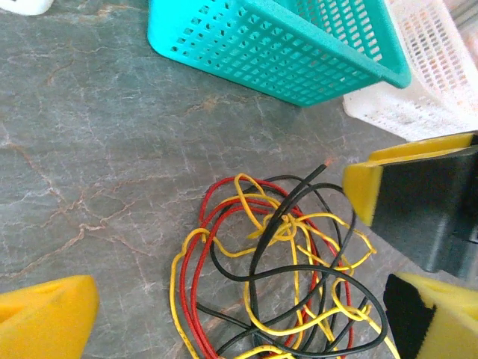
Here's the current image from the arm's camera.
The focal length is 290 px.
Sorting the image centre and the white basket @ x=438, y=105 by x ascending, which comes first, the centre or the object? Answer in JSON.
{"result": "the centre"}
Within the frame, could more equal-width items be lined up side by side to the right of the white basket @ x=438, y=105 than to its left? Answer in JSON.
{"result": "no"}
